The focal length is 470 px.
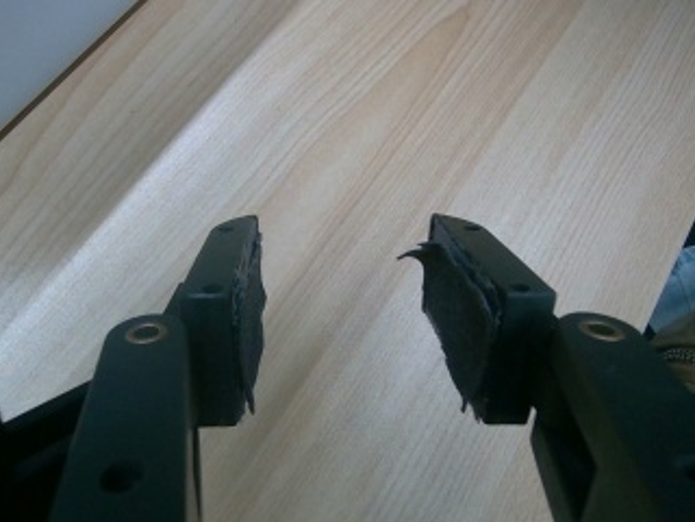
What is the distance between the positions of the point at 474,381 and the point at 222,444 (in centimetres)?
8.8

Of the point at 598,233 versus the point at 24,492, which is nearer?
the point at 24,492

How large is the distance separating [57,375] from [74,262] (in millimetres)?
35

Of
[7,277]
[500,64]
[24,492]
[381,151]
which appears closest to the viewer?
[24,492]

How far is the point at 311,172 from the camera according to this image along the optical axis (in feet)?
0.55

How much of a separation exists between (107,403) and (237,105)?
0.438ft

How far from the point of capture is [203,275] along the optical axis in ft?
0.27

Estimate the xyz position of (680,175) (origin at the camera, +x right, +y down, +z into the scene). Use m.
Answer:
(0.133, -0.034, 0.198)

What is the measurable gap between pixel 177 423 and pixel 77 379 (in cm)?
10.2

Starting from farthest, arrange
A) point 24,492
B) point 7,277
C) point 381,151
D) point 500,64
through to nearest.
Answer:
point 500,64 > point 381,151 > point 7,277 > point 24,492

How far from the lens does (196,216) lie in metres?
0.15

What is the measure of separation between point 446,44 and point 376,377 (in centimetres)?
13.4

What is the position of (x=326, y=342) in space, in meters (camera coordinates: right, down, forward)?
(-0.007, 0.026, 0.153)

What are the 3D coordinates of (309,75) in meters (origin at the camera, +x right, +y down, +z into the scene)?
(-0.015, -0.070, 0.177)

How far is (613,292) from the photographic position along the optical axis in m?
0.18

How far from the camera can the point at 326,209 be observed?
0.17 meters

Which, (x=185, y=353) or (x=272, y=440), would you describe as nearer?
(x=185, y=353)

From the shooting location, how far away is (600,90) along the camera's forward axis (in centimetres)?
20.2

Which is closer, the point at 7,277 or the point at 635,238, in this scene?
the point at 7,277

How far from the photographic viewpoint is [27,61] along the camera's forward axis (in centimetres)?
13.9

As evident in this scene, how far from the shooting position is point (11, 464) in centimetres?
6.0

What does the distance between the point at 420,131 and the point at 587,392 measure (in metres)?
0.13

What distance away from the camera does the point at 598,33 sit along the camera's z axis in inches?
8.24
